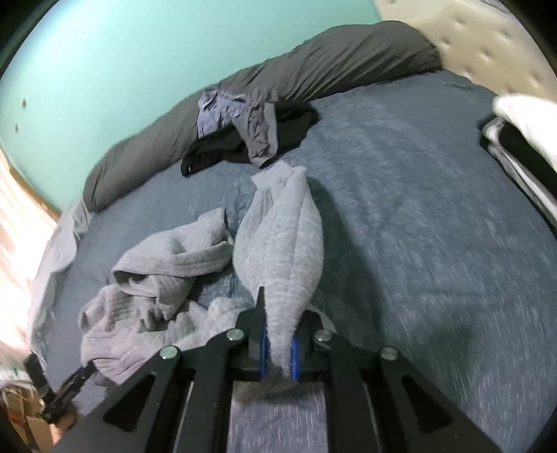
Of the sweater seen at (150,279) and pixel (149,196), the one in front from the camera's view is the sweater seen at (150,279).
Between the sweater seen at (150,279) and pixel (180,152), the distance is 58.1 cm.
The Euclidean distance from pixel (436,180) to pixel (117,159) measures 118.5 cm.
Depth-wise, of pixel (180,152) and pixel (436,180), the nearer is pixel (436,180).
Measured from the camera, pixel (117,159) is 76.5 cm away.
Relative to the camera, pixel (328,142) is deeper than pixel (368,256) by 18.4 cm.
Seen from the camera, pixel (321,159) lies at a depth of 41.0 cm.
